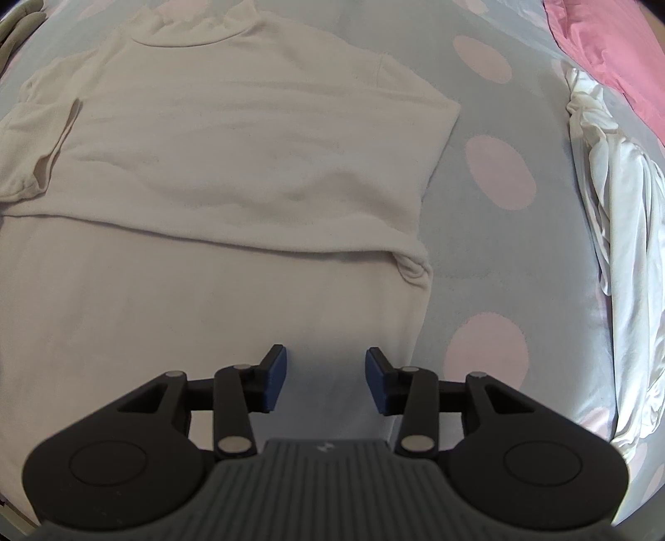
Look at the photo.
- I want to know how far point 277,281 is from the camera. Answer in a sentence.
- It's roughly 7.0 inches from the lens.
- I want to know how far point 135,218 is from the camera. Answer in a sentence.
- It's about 6.7 inches away.
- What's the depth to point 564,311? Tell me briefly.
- 8.0 inches, roughly.
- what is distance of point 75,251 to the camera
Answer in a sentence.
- I'd say 6.4 inches.
